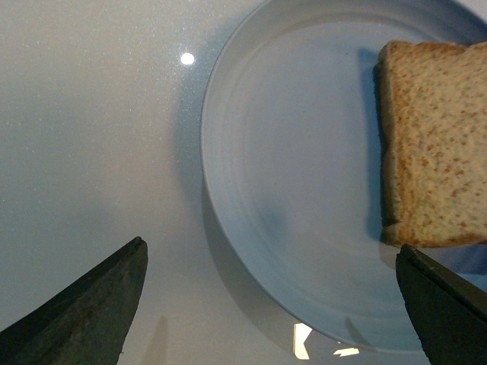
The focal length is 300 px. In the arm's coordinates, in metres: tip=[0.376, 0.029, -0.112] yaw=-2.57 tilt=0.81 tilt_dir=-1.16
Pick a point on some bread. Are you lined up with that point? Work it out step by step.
Bread: pixel (431, 81)
Where the gripper would land if lowered straight down: (245, 256)
Offset right in the picture ≈ 0.094 m
Offset up in the picture ≈ 0.091 m
Picture right, in the arm's axes = (cos(yaw), sin(yaw)) = (cos(-2.57), sin(-2.57)) = (-0.841, -0.541)
Picture up, in the arm's axes = (-sin(yaw), cos(yaw)) = (0.541, -0.841)
Move = offset right × picture right + offset up × picture up = 0.094 × (-0.841, -0.541) + 0.091 × (0.541, -0.841) = (-0.030, -0.127) m
New position = tip + move = (0.376, 0.029) + (-0.030, -0.127) = (0.346, -0.098) m
Length of the move = √((-0.030)² + (-0.127)²) = 0.130 m
Lined up (within 0.02 m)? 0.130 ≥ 0.02, so no
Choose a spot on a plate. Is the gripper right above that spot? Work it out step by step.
Plate: pixel (291, 144)
Where the gripper would land if lowered straight down: (245, 256)
Offset right in the picture ≈ 0.028 m
Offset up in the picture ≈ 0.063 m
Picture right, in the arm's axes = (cos(yaw), sin(yaw)) = (cos(-2.57), sin(-2.57)) = (-0.841, -0.541)
Picture up, in the arm's axes = (-sin(yaw), cos(yaw)) = (0.541, -0.841)
Move = offset right × picture right + offset up × picture up = 0.028 × (-0.841, -0.541) + 0.063 × (0.541, -0.841) = (0.011, -0.068) m
New position = tip + move = (0.376, 0.029) + (0.011, -0.068) = (0.387, -0.039) m
Length of the move = √(0.011² + (-0.068)²) = 0.069 m
Lined up (within 0.02 m)? 0.069 ≥ 0.02, so no
